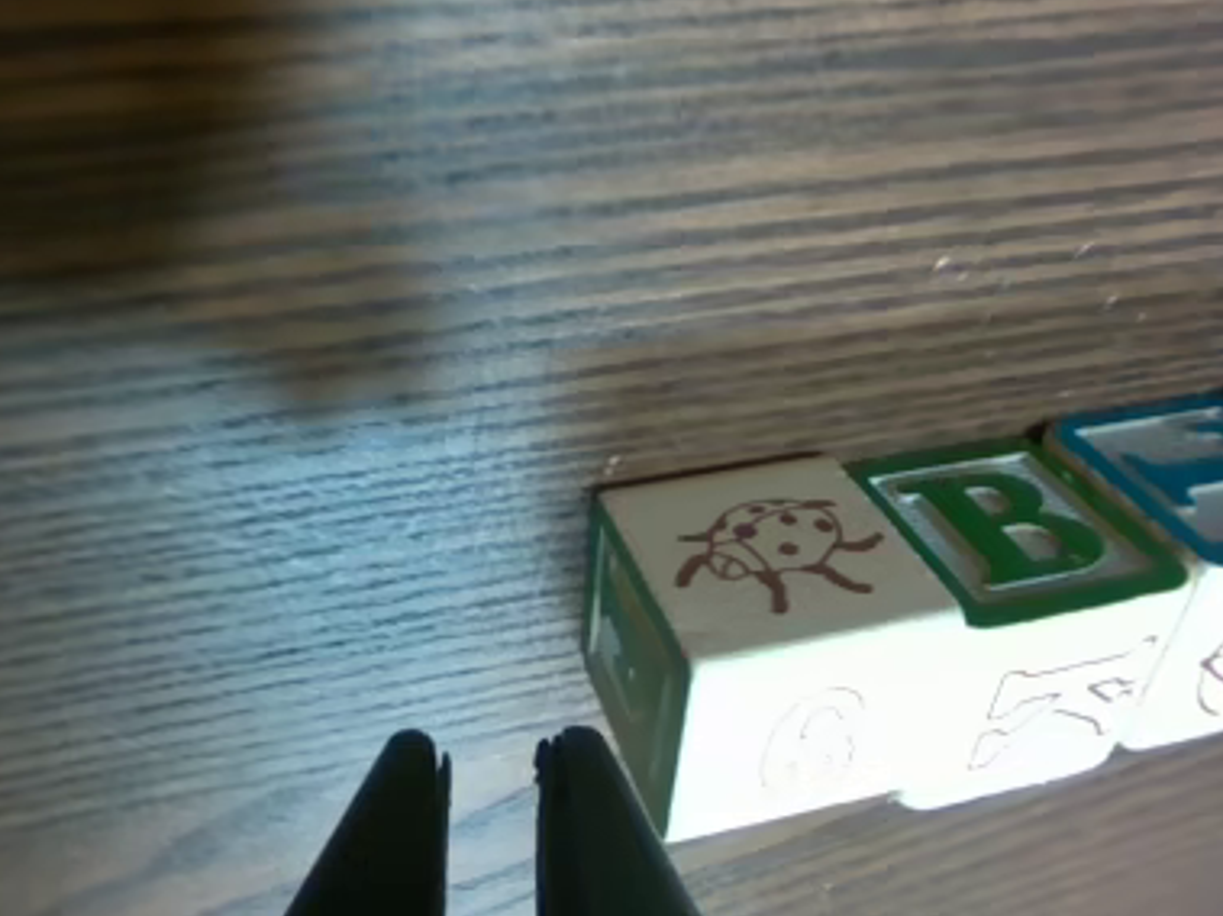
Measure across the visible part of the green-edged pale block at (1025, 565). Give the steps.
True size ≈ 4.1 cm
Edge pixels: (1007, 438), (1057, 776)
Size in pixels = √((1057 − 1007)² + (776 − 438)²) = 342 px
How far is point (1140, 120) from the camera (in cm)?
11.3
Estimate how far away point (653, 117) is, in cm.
10.0
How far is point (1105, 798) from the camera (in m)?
0.196
